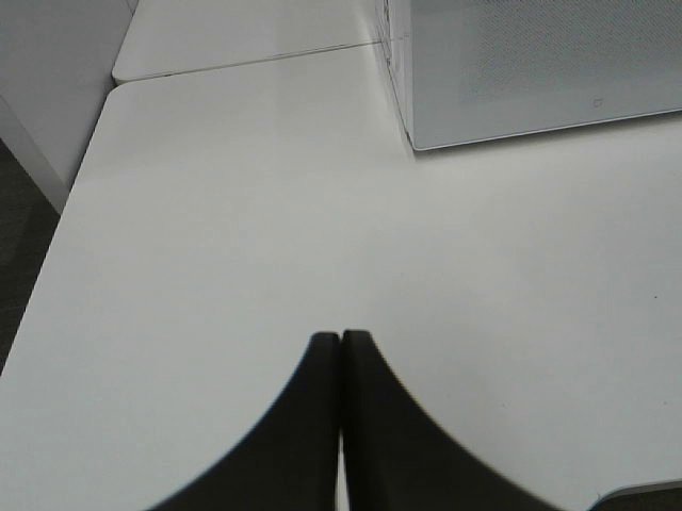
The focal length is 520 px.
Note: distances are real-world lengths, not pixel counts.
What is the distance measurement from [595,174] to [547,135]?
6.6 cm

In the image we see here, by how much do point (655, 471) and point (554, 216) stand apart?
0.686 feet

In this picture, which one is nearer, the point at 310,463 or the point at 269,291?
the point at 310,463

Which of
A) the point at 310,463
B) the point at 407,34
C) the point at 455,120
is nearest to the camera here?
the point at 310,463

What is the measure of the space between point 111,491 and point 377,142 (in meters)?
0.384

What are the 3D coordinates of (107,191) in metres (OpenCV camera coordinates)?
(-0.243, -0.043, 0.554)

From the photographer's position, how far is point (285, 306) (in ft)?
1.411

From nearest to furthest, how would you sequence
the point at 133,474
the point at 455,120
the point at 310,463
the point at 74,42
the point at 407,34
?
the point at 310,463 → the point at 133,474 → the point at 407,34 → the point at 455,120 → the point at 74,42

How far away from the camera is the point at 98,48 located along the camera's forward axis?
69.1cm

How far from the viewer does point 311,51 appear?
0.687 meters

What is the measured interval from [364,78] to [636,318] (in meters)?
0.396

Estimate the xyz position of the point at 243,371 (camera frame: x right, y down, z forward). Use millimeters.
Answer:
(-72, 104, 396)

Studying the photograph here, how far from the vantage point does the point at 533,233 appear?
447 mm

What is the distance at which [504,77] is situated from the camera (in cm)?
46.0

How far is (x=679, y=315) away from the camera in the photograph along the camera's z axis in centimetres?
38.2

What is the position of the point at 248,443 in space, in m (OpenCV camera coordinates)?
(-0.013, 0.030, 0.074)

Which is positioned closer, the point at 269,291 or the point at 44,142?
the point at 269,291

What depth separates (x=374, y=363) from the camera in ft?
0.328

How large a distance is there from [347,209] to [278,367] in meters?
0.167

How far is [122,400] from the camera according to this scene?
0.392 m

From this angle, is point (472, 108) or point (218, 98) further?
point (218, 98)

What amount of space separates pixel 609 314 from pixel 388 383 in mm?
354

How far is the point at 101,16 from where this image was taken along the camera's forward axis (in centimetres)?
71.6
